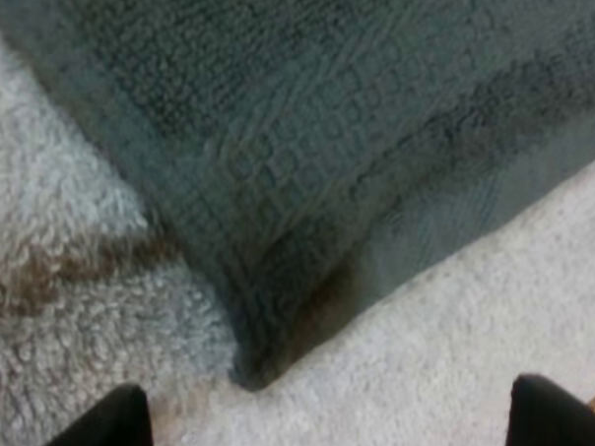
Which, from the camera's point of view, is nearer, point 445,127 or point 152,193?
point 152,193

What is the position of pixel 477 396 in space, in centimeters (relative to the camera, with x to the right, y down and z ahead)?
(5.9, 5.7, 19.7)

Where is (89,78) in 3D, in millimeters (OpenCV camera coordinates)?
(-34, -23, 98)

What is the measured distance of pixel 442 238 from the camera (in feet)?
0.51

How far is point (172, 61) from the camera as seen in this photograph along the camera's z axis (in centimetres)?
10.3

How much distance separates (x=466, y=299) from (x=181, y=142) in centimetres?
10.5

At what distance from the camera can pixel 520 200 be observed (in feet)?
0.55

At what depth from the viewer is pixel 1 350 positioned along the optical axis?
0.11m

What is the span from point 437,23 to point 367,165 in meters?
0.03

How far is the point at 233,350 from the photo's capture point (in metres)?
0.14

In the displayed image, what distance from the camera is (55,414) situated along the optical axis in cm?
11.6

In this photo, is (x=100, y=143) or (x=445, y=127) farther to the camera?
(x=445, y=127)

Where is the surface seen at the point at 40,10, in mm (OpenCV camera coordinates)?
(-39, -32, 92)

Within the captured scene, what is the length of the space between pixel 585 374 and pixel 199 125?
0.20m

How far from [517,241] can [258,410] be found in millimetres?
93

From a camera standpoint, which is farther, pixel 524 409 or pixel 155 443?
pixel 155 443

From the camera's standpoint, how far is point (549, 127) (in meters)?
0.16

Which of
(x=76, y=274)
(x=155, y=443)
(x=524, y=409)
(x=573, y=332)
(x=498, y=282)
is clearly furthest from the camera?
(x=573, y=332)

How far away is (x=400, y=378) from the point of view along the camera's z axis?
0.562 ft

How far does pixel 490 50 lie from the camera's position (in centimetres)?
14.1

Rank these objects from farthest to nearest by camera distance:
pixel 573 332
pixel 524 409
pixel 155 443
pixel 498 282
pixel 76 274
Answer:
pixel 573 332
pixel 498 282
pixel 155 443
pixel 76 274
pixel 524 409

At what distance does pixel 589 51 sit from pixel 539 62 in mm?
20
